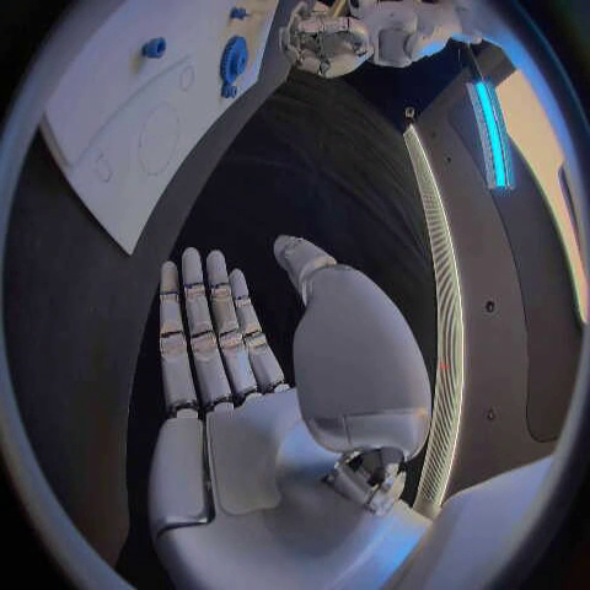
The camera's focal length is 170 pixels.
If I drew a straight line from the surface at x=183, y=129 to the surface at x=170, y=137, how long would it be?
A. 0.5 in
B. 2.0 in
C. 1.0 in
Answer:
C.
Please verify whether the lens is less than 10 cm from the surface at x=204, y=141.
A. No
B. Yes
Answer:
A.
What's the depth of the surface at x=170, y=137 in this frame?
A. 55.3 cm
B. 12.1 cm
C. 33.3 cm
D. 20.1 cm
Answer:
B.
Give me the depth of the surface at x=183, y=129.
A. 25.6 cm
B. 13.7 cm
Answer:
B.
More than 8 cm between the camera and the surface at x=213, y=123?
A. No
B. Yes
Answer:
B.
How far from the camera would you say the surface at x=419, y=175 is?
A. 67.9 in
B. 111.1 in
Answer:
A.
